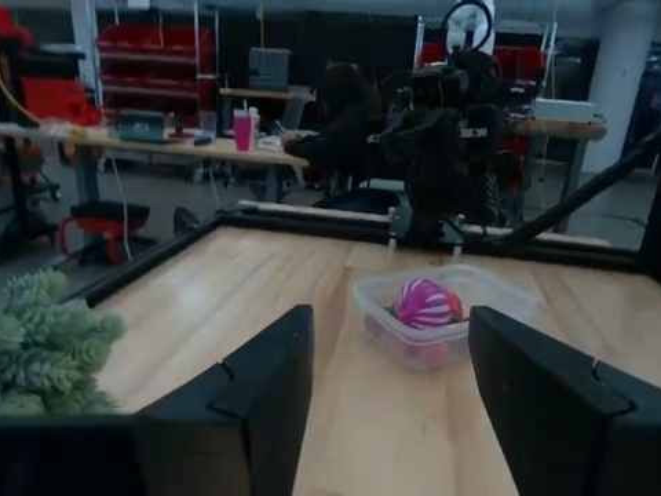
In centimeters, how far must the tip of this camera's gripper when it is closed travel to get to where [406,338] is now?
29.4

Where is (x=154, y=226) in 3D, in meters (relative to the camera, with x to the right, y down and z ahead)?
(-1.296, -0.157, 3.358)

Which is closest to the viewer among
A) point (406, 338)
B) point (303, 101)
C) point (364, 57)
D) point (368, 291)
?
point (406, 338)

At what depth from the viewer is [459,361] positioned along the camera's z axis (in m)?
0.438

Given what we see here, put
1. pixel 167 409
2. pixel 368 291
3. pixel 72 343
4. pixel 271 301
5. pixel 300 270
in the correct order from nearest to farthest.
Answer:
1. pixel 167 409
2. pixel 72 343
3. pixel 368 291
4. pixel 271 301
5. pixel 300 270

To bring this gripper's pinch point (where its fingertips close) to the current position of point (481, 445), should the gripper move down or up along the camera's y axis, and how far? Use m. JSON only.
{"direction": "down", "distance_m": 0.131}

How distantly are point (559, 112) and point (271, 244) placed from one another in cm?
217.3

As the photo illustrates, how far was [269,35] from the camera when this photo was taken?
3821 mm

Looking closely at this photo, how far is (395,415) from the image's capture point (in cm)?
36.0

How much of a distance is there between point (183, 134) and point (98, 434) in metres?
2.672

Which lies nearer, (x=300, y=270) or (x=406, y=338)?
(x=406, y=338)

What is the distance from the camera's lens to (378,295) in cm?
48.0

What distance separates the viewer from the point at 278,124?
110.40 inches

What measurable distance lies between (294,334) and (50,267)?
3.085m

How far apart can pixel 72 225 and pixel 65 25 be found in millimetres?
2163

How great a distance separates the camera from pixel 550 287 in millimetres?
632

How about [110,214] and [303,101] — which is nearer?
[110,214]

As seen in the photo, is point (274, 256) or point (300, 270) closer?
point (300, 270)

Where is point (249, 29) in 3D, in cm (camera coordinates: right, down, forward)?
(-68.4, -186.1, 383.6)

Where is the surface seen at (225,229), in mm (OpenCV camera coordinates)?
(-187, -33, 806)

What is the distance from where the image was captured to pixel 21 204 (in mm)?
2928

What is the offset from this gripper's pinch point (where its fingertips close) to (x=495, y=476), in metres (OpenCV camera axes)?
(0.101, 0.141, 0.197)

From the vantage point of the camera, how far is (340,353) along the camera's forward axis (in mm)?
443

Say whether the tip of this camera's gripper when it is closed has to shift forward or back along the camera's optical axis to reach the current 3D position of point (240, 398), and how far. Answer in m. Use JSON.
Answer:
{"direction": "back", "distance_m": 0.045}

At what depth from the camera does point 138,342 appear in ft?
1.461

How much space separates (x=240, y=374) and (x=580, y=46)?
541.8 centimetres

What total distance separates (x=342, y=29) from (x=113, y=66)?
1.936 metres
